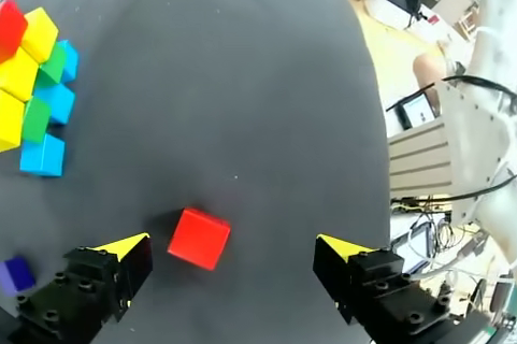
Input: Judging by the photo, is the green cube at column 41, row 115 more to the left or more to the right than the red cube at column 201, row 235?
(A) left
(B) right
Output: A
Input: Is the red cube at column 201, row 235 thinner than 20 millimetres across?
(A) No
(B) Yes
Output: A
